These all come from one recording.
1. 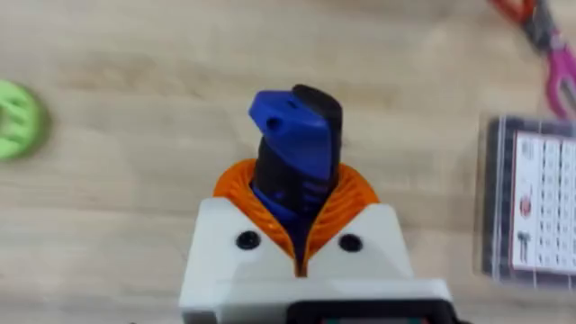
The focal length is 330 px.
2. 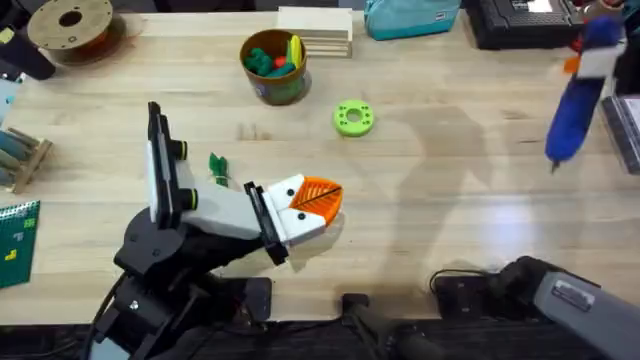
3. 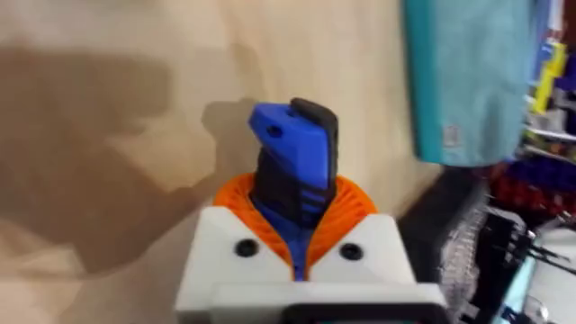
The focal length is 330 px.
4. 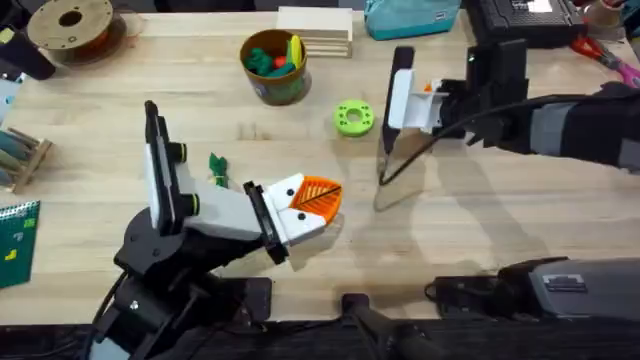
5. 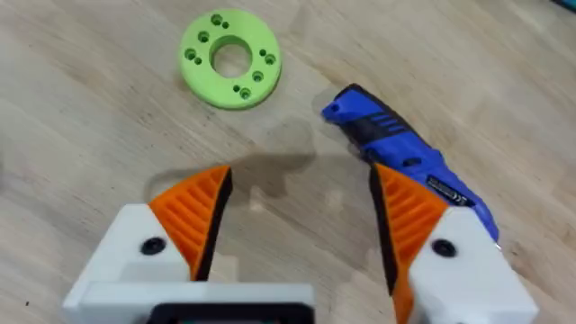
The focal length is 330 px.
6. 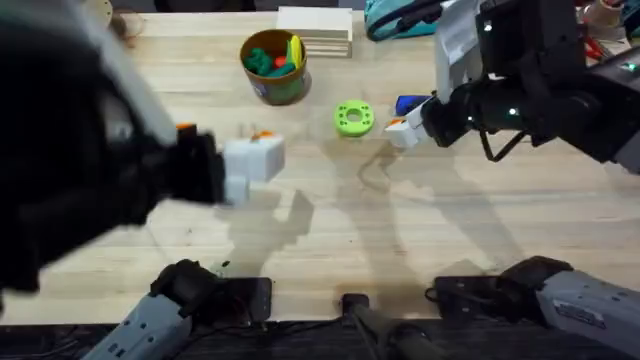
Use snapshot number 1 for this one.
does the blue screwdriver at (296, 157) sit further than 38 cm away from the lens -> no
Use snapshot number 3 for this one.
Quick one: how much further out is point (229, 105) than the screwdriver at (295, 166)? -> I'd say 3.4 cm.
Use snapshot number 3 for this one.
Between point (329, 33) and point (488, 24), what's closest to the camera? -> Point (329, 33) is nearer.
